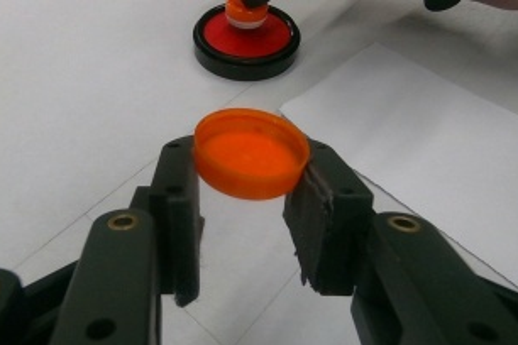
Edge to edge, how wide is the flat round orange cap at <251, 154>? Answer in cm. Around 3.2 cm across.
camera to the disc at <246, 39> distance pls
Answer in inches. Roughly 9.1 in from the viewpoint.
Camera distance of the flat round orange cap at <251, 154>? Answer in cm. It's about 10.4 cm away.
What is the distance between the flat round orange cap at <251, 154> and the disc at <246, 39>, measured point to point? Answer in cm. About 15.6 cm.
